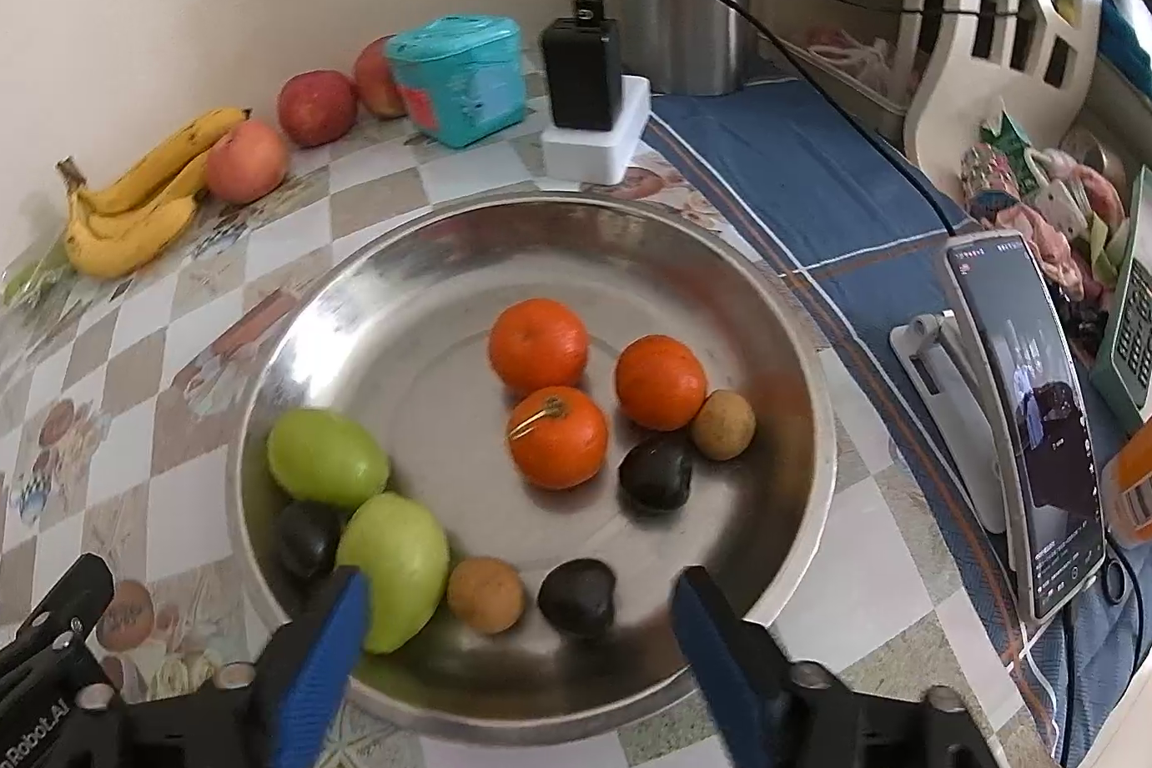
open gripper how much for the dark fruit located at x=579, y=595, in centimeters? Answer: 2.5
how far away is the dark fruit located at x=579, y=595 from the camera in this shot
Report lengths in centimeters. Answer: 15.6
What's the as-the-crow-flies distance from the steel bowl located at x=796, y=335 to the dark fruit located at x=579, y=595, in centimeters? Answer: 12.3
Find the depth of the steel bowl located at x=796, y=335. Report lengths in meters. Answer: 0.169
